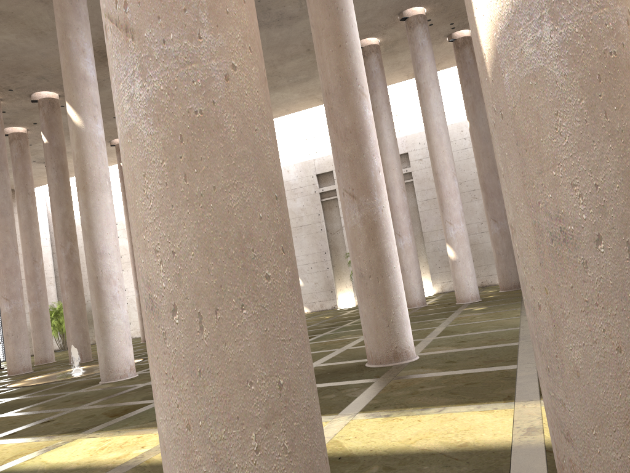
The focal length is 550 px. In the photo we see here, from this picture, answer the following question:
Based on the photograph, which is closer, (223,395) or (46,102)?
(223,395)

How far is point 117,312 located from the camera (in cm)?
1288

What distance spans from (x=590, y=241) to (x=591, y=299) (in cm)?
27

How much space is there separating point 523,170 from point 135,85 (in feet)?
6.37

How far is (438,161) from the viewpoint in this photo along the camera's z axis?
747 inches

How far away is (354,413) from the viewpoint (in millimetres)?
5943

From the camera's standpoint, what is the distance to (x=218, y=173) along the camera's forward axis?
2462mm

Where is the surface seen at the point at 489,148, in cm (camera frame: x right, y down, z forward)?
(689, -349, 2156)

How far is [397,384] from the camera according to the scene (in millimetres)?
7093

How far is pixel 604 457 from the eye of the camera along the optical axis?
2555 mm

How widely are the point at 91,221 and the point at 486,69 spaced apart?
11798mm

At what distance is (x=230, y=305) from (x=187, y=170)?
0.63 meters

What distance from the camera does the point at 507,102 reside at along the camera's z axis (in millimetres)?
2816

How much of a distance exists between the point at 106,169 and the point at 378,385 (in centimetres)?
930

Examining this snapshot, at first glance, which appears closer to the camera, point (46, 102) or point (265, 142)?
point (265, 142)

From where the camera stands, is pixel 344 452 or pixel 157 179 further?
pixel 344 452

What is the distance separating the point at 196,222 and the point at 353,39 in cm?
759

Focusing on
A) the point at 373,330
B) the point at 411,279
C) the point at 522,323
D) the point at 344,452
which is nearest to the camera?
the point at 344,452

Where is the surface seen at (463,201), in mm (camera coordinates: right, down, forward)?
(7343, -1718, 26965)

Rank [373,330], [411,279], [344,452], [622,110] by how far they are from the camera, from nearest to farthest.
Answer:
1. [622,110]
2. [344,452]
3. [373,330]
4. [411,279]

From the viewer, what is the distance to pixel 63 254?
20.6 metres

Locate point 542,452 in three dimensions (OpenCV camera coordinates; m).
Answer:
(1.63, 1.55, 3.90)

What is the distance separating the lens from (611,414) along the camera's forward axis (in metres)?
2.53
